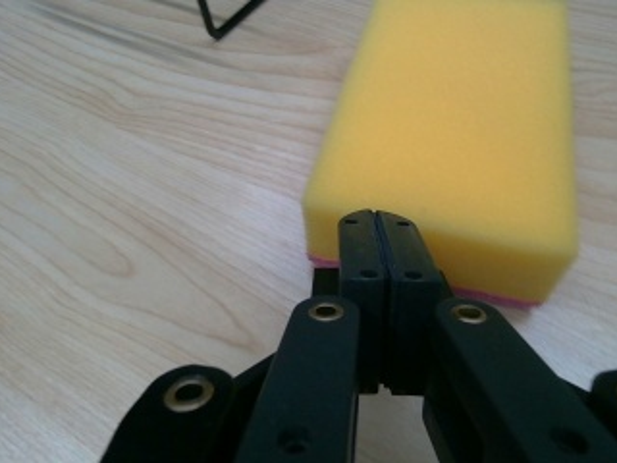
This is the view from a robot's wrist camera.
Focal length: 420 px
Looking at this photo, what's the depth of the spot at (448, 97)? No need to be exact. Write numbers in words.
One hundred five millimetres.
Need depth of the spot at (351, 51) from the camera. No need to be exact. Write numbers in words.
One hundred eighty-seven millimetres.
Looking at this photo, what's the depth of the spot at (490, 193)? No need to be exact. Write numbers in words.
Eighty-eight millimetres.
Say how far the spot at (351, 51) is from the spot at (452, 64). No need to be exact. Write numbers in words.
Eighty-four millimetres.
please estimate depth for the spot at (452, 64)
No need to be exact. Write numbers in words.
One hundred fourteen millimetres.
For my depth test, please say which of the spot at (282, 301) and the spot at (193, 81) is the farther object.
The spot at (193, 81).
